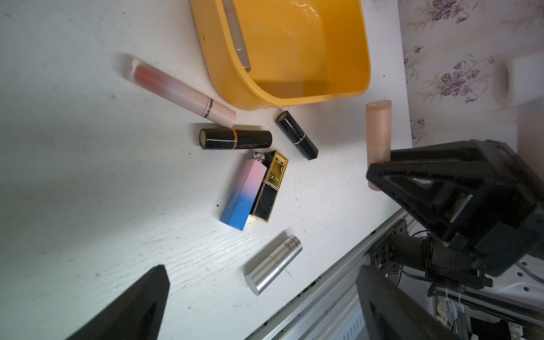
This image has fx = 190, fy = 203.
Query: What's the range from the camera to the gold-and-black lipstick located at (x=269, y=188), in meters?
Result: 0.211 meters
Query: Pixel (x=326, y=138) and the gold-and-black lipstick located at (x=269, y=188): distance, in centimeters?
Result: 15.8 centimeters
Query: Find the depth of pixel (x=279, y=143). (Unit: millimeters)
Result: 253 millimeters
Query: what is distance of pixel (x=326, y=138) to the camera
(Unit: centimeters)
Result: 31.7 centimeters
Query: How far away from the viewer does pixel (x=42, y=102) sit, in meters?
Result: 0.125 meters
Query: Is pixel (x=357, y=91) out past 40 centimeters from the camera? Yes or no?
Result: no
